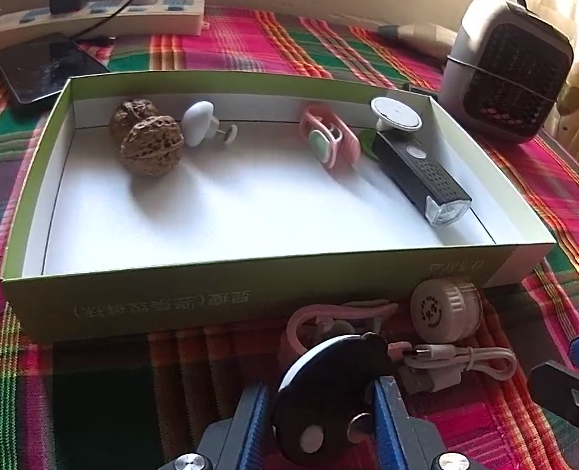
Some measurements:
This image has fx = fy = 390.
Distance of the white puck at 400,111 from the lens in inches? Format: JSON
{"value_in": 9.1}
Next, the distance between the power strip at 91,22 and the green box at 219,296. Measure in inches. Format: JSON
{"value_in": 13.8}
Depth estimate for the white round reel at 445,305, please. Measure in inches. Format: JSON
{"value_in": 5.4}
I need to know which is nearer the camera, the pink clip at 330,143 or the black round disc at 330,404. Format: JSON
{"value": "black round disc"}
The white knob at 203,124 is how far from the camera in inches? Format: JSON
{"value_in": 7.7}
